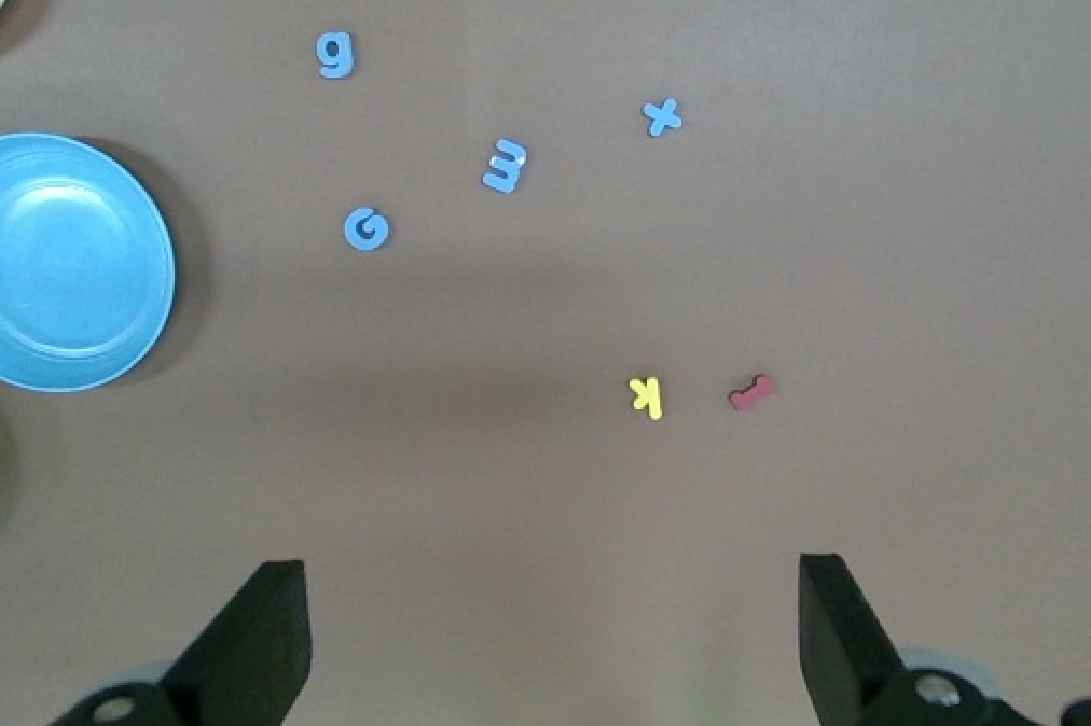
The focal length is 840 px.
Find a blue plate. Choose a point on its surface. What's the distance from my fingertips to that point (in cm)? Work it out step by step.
Where the fingertips would meet: at (553, 572), depth ≈ 16.4 cm
Blue plate: at (46, 266), depth ≈ 63.9 cm
Ahead = object depth − fingertip depth = 63.9 − 16.4 = 47.5 cm
Right of the fingertips ≈ -42.4 cm
Down from the fingertips ≈ -6.2 cm
Straight-line distance = √(ahead² + right² + down²) = √(47.5² + (-42.4)² + (-6.2)²) = 64.0 cm
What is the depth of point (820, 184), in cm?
62.8
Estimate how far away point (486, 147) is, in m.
0.628
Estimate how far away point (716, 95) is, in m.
0.620
